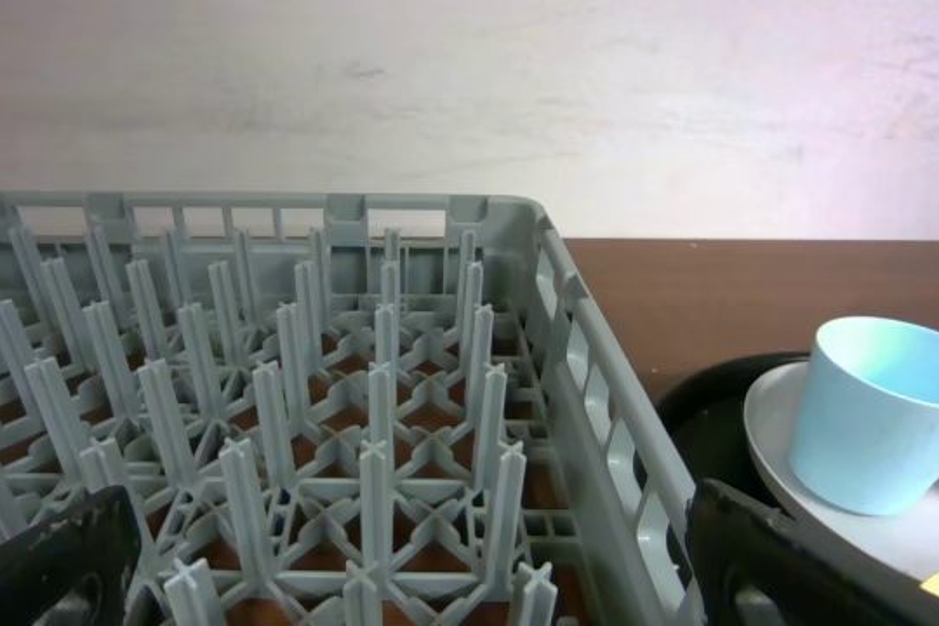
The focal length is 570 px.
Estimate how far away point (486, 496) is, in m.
0.293
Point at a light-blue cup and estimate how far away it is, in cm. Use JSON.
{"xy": [885, 411], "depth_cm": 26.7}
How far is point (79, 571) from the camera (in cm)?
7.9
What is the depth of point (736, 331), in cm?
46.9
